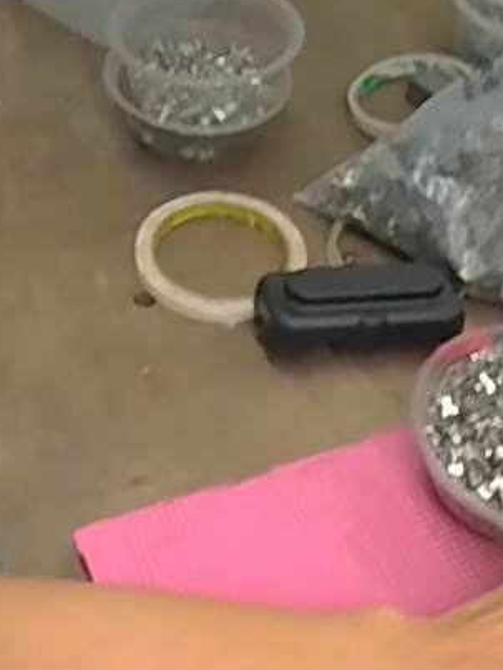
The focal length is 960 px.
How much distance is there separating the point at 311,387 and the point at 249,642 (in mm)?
203

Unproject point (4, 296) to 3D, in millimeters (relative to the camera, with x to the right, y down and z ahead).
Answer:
(-135, -21, 521)

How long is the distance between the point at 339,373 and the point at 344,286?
0.047 meters

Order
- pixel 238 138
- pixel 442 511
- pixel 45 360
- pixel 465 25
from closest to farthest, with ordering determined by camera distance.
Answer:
pixel 442 511
pixel 45 360
pixel 238 138
pixel 465 25

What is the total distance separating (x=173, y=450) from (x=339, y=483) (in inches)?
3.34

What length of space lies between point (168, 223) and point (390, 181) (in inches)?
5.21

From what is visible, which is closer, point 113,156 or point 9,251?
point 9,251

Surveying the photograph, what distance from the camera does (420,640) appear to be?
0.343 m

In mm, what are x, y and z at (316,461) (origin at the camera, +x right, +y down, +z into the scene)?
(31, 61, 460)

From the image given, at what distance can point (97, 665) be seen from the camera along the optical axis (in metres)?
0.305

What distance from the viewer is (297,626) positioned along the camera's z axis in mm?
339

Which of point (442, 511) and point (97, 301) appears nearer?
point (442, 511)

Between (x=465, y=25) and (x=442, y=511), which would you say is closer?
(x=442, y=511)

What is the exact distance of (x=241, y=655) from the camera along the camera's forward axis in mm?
319

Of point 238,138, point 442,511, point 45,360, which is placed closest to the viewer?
point 442,511

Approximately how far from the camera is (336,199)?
1.910 ft

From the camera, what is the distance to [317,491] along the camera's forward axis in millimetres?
450

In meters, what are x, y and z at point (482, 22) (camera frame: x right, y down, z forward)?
(0.158, -0.214, 0.668)

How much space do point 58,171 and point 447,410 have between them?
28.8cm

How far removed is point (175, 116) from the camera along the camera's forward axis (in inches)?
22.97

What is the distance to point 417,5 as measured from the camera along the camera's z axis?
0.790 metres

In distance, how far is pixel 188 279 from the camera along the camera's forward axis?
22.29 inches
